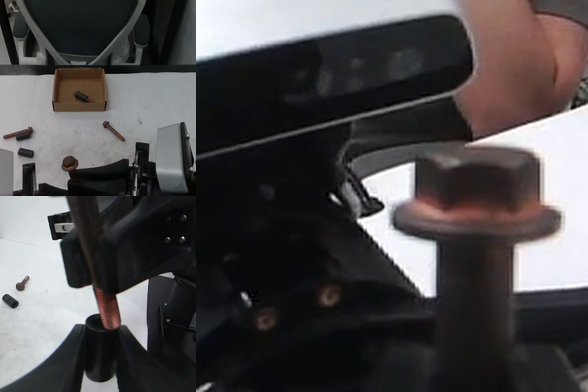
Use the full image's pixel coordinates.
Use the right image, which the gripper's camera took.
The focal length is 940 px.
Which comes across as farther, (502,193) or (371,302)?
(371,302)

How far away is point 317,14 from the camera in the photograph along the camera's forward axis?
16.3cm

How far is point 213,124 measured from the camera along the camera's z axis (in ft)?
0.54

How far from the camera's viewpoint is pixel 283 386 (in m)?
0.17

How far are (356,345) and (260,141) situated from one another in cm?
4.2

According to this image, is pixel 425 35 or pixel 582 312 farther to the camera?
pixel 582 312

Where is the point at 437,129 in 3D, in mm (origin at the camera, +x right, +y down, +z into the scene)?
(38, -56, 788)

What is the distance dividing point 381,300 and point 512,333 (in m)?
0.07

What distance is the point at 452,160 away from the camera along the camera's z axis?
10.7cm

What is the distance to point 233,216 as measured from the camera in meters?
0.19

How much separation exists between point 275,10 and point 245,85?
1.4 cm

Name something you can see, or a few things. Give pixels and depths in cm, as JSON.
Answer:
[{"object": "copper bolt", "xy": [473, 200], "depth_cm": 10.7}]

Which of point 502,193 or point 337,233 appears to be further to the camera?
point 337,233

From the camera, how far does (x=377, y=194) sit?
2.240ft

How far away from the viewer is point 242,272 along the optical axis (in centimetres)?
18.5

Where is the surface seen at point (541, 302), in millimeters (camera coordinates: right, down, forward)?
(32, 23, 202)

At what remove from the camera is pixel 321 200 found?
196 millimetres

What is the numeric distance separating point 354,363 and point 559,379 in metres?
0.08
